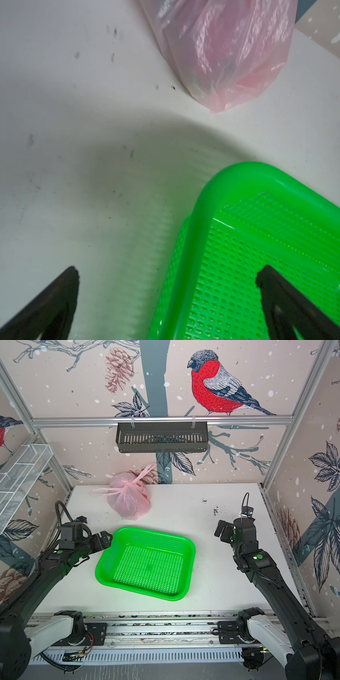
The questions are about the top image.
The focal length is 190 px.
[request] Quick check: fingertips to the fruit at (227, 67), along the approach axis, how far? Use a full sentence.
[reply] Depth-wise, along the approach, the fruit at (227, 67) lies in front of the fingers by 0.18 meters.
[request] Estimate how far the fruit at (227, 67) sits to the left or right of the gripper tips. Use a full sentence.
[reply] The left-right offset of the fruit at (227, 67) with respect to the end effector is 0.07 meters right.
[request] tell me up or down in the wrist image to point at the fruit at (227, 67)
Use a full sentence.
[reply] Pointing the TCP at the fruit at (227, 67) means moving it in the image up.
